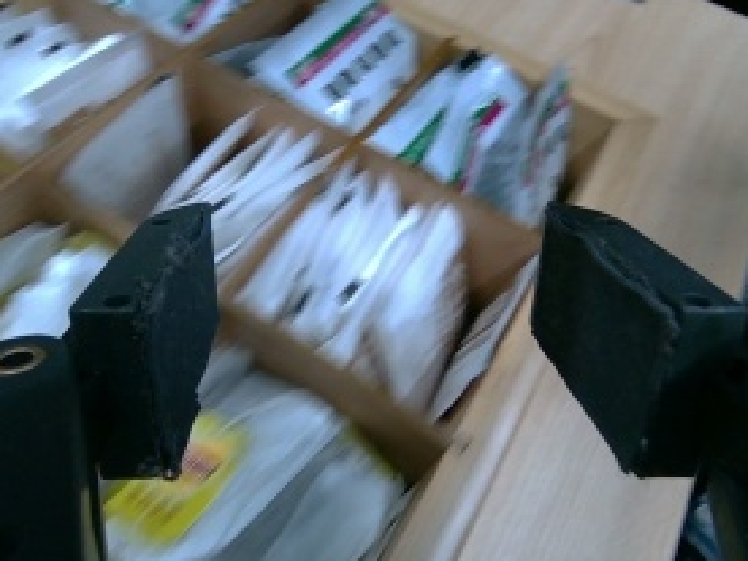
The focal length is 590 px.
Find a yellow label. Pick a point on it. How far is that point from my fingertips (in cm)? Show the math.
Where the fingertips would meet: at (362, 237), depth ≈ 10.8 cm
Yellow label: at (158, 505), depth ≈ 12.8 cm
Forward = object depth - fingertip depth = 12.8 - 10.8 = 2.0 cm
Right of the fingertips ≈ -4.4 cm
Down from the fingertips ≈ 5.7 cm
Total distance = √(forward² + right² + down²) = √(2.0² + (-4.4)² + 5.7²) = 7.5 cm
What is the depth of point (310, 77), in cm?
20.4
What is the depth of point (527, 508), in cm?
20.2
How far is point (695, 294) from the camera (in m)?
0.067
